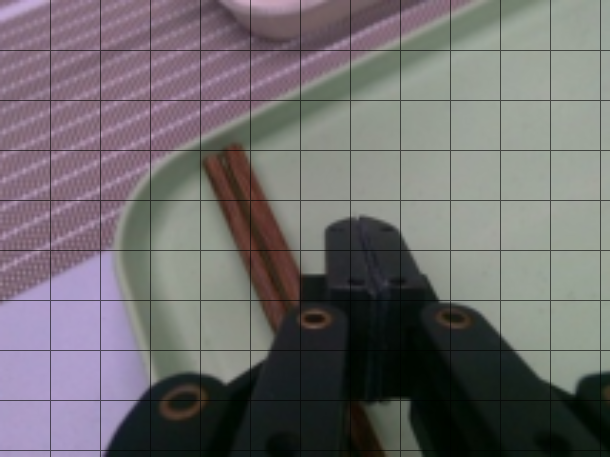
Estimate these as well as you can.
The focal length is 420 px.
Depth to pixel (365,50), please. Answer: 16.6 cm from the camera.
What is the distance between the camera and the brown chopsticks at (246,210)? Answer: Roughly 13.4 cm from the viewpoint.
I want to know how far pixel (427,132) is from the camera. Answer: Its depth is about 14.2 cm.
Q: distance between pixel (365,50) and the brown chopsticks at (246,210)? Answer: Looks like 8.5 cm.
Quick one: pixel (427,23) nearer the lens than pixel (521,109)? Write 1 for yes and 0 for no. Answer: 0
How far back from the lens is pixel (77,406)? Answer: The camera is 11.8 cm from pixel (77,406).
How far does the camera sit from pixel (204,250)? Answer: Maybe 13.3 cm.
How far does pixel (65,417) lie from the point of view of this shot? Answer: Its depth is about 11.7 cm.
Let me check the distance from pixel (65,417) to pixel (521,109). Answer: Around 17.3 cm.
